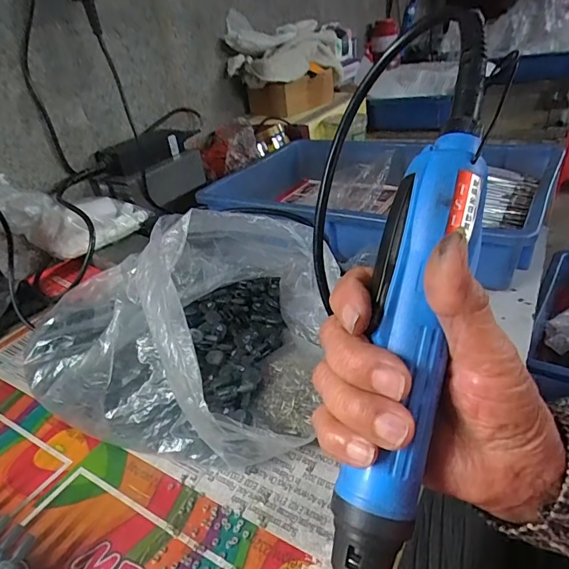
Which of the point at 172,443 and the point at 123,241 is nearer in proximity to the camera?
the point at 172,443

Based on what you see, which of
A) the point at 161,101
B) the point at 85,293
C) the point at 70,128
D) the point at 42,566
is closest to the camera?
the point at 42,566

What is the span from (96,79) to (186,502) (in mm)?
620

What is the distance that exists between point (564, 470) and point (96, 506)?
29.3cm

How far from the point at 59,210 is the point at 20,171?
8.8cm

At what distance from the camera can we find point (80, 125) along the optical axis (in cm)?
66.0

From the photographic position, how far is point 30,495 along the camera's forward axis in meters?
0.33

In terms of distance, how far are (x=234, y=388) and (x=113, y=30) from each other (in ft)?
2.03

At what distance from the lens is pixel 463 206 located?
18.1cm

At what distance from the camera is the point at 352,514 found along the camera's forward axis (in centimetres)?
17.3

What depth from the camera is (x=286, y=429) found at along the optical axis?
0.33m

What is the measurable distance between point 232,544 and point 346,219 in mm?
353

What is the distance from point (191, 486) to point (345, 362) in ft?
0.68

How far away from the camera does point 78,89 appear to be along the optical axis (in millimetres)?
643

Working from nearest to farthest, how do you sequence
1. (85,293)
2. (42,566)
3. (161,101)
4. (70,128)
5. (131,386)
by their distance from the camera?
1. (42,566)
2. (131,386)
3. (85,293)
4. (70,128)
5. (161,101)

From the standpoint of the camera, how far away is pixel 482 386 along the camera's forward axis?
172mm

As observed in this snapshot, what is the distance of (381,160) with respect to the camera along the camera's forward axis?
30.20 inches

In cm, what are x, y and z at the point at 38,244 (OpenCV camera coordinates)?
(-33.3, -5.4, 59.3)

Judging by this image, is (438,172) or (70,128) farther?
(70,128)

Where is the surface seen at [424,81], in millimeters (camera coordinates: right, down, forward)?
(386, -559, 1209)

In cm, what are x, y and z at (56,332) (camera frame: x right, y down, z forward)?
(-22.4, 4.8, 43.2)

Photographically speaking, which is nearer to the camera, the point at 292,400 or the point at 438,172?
the point at 438,172

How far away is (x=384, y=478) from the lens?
17.0cm
